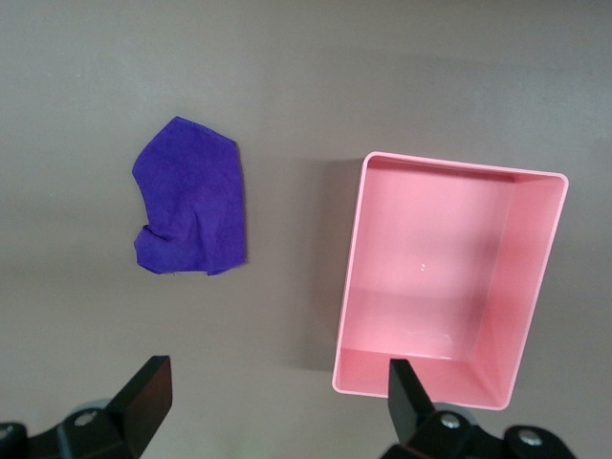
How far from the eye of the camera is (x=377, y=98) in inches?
20.00

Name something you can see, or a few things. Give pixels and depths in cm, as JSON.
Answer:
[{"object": "empty pink bin", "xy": [445, 277], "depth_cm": 56.2}]

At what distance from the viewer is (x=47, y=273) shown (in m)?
0.583

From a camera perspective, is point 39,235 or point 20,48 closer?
point 20,48

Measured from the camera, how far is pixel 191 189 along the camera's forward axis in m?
0.533

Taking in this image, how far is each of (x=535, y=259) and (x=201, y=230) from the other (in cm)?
45.1

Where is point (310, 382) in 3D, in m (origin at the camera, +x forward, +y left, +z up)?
(0.614, -0.003, -0.253)

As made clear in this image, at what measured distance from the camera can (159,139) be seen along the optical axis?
525 millimetres

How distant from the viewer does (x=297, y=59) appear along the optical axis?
0.500m

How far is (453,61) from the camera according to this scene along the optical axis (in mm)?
494

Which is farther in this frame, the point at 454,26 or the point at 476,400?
the point at 476,400

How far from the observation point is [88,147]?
53.6 cm

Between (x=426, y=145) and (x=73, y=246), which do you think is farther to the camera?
(x=73, y=246)

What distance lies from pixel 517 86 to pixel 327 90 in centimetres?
25.9

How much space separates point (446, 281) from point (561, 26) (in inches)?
14.78

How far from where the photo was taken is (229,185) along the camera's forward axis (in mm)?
534

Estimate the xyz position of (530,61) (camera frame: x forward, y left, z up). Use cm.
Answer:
(49.1, -29.7, 22.7)

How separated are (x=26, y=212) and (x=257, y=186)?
360 mm
